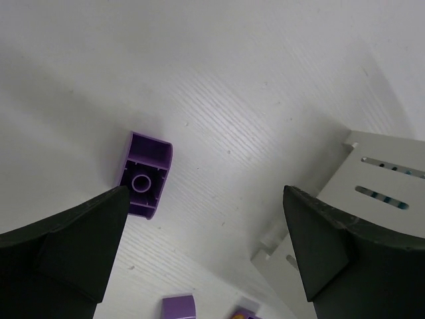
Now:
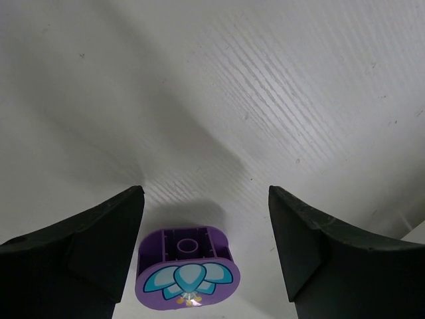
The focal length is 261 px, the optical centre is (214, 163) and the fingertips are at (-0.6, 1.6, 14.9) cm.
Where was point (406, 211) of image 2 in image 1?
[315, 183]
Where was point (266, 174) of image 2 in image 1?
[207, 163]
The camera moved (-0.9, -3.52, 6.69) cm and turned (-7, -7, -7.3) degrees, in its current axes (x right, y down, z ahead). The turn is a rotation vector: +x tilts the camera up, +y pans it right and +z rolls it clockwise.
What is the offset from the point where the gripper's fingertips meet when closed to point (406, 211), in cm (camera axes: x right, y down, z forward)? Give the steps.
Match in image 1: (315, 183)
Lens distortion: small
With the camera's turn undone = (315, 183) rotated by (7, 7, 7.3) degrees = (351, 167)
Disparity in x = 351 - 406 = -55 px
Pixels from centre = 351 - 214 = 137 px
Depth = (focal length × move right - pixels from centre × move ahead) / disparity = (261 × (-0.9) - 137 × 6.69) / (-55) = (-234.9 - 916.53) / (-55) = -1151.43 / (-55) = 20.9 cm
Right of the camera ≈ 15.6 cm
Down from the camera ≈ 3.9 cm
From the fingertips = (right, down, depth) - fingertips = (15.6, 3.9, 20.9) - (-0.6, 1.6, 14.9) = (16.2, 2.3, 6.0) cm
If I closed now, would that point be between the fingertips? no
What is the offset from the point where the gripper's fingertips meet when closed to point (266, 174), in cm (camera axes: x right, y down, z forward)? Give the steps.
Match in image 1: (207, 163)
Lens distortion: small
With the camera's turn undone = (207, 163) rotated by (7, 7, 7.3) degrees = (241, 132)
Disparity in y = 132 - 174 = -42 px
Pixels from centre = 132 - 163 = -31 px
Depth = (focal length × move down - pixels from centre × move ahead) / disparity = (261 × (-3.52) - (-31) × 6.69) / (-42) = (-918.72 - (-207.39)) / (-42) = -711.33 / (-42) = 16.9 cm
Right of the camera = (x - centre x) × depth / focal length = (266 - 214) × 16.9 / 261 = 3.4 cm
Down from the camera = (y - centre y) × depth / focal length = (174 - 163) × 16.9 / 261 = 0.7 cm
From the fingertips = (right, down, depth) - fingertips = (3.4, 0.7, 16.9) - (-0.6, 1.6, 14.9) = (4.0, -0.9, 2.0) cm
If I closed now, would that point be between the fingertips? no
